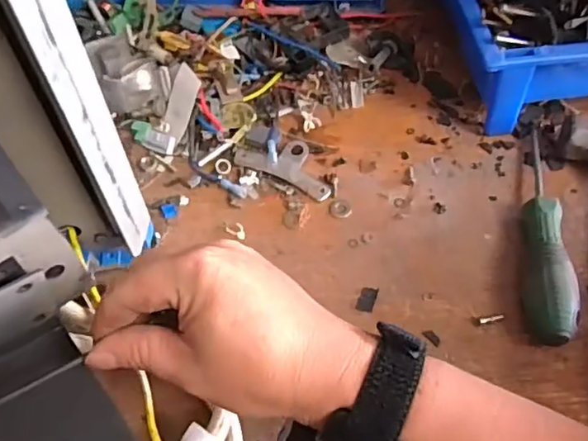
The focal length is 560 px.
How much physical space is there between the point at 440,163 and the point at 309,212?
0.387ft

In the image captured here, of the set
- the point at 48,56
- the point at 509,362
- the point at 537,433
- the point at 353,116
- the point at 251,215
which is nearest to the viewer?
the point at 537,433

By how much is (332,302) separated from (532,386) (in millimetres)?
143

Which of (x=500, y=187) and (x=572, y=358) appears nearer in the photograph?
(x=572, y=358)

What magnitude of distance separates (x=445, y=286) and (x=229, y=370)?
0.713 ft

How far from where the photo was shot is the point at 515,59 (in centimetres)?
40.5

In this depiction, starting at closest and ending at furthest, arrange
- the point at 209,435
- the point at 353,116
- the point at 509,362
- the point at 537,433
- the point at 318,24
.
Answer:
the point at 537,433 → the point at 209,435 → the point at 509,362 → the point at 353,116 → the point at 318,24

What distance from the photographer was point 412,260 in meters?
0.416

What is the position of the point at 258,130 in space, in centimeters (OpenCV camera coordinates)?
(-3.0, -7.6, 47.6)

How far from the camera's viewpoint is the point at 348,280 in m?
0.410

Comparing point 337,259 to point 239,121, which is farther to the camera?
point 239,121

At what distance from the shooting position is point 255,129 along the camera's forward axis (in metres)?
0.476

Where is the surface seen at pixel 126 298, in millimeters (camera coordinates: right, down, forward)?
(-73, 34, 251)

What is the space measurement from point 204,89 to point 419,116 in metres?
0.191

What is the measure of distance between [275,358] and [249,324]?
0.69 inches

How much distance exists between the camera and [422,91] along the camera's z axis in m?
0.511

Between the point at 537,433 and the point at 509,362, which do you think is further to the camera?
the point at 509,362

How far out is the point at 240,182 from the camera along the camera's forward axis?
45.8 centimetres

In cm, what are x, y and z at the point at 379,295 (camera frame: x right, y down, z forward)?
(6.2, 5.4, 40.2)

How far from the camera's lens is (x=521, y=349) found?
37.1 cm

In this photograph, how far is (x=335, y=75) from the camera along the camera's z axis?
0.517 metres

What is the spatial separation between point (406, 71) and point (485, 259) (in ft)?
0.670

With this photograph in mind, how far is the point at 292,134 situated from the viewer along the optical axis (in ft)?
1.602
